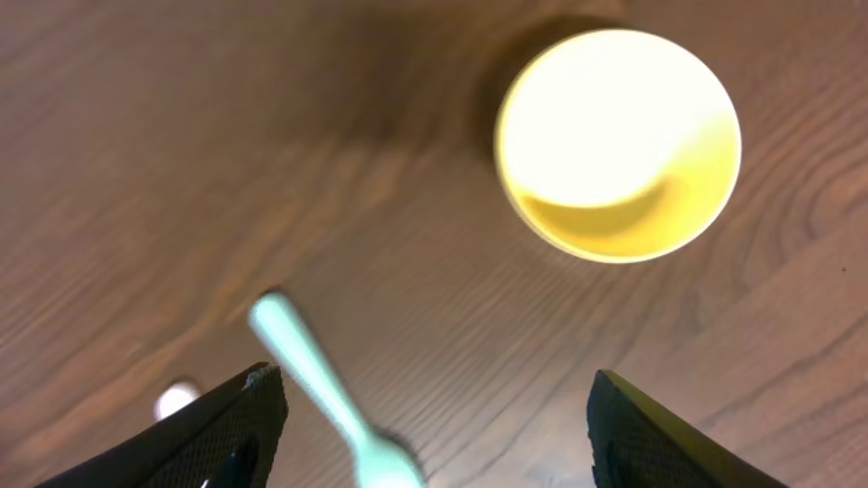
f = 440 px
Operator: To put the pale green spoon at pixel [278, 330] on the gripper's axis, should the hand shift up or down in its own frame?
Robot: Down.
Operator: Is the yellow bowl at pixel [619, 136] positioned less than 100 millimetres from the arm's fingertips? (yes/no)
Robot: No.
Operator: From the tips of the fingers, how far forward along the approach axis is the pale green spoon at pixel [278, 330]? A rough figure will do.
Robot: About 15 centimetres.
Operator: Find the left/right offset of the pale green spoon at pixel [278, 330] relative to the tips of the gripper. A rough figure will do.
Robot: Left 9 centimetres.
